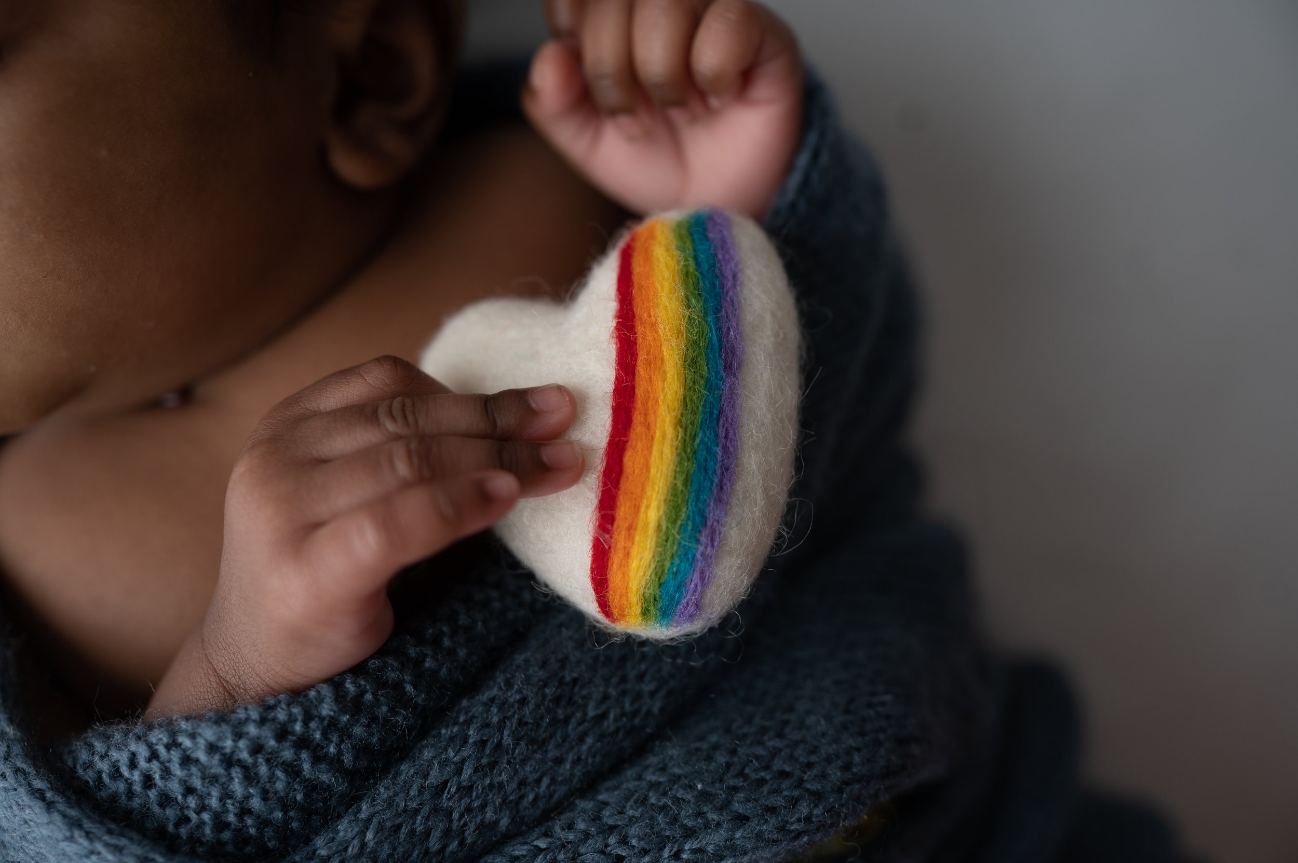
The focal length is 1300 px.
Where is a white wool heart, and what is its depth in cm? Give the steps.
Pixel: (591, 378)
Opposite edges: (591, 269), (712, 623)
Apparent span = sqrt((712 - 591)^2 + (623 - 269)^2) = 374 px
True span: about 5.4 cm
Distance from the camera = focal length * true span / apparent span = 1300 * 5.4 / 374 = 18.8 cm
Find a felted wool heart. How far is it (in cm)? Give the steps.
Pixel: (650, 416)
Opposite edges: (647, 635), (658, 218)
Apparent span = sqrt((658 - 647)^2 + (635 - 218)^2) = 417 px
True span: about 5.8 cm
Distance from the camera = focal length * true span / apparent span = 1300 * 5.8 / 417 = 18.1 cm
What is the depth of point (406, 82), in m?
0.255
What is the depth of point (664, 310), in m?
0.182
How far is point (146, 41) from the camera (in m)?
0.195
